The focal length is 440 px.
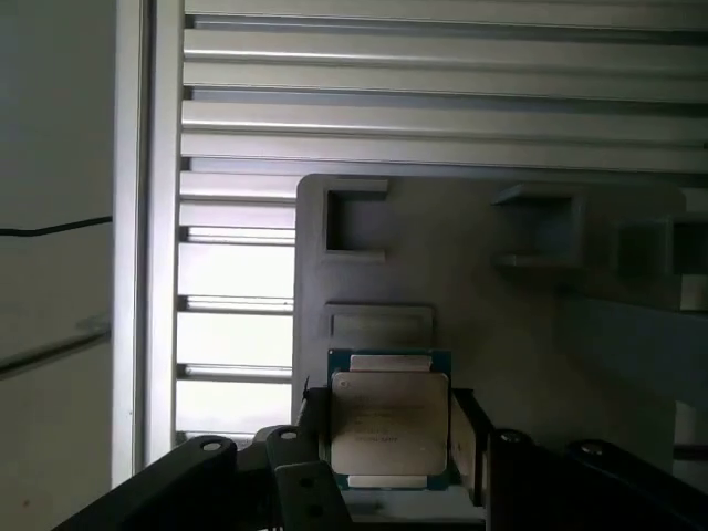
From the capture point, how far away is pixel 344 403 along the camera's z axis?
157 mm

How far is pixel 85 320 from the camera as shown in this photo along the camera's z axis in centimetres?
109.5

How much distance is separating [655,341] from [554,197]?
0.080 metres

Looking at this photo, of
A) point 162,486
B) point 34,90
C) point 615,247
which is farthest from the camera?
point 34,90

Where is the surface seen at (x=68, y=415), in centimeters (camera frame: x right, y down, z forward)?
(-73.5, 37.0, 110.7)

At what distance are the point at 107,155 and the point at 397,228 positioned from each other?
109.3 cm

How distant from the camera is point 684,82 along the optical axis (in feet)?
0.805

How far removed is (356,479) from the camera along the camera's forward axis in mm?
158

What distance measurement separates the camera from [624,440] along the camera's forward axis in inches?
9.75

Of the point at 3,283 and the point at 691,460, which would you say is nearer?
the point at 691,460

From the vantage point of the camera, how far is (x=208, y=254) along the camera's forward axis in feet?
0.817

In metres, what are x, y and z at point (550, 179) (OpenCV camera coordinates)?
(0.111, -0.052, 0.248)

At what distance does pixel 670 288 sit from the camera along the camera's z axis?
24.5 cm

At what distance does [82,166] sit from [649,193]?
1217 millimetres

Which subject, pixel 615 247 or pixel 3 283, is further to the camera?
pixel 3 283

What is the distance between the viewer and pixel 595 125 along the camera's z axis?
9.71 inches

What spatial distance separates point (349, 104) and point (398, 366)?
6.21 inches

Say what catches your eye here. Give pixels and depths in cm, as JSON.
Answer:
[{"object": "cpu", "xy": [389, 425], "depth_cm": 15.7}]
